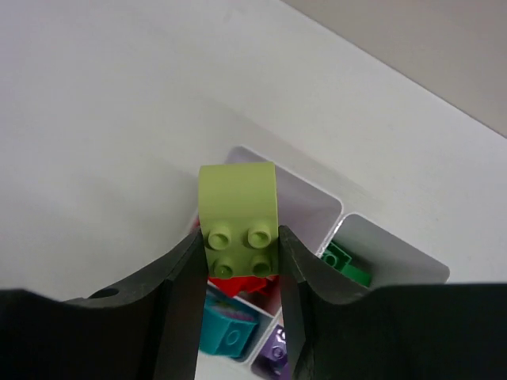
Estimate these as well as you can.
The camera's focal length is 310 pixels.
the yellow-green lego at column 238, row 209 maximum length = 4.9 centimetres
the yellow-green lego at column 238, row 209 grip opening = 3.2 centimetres
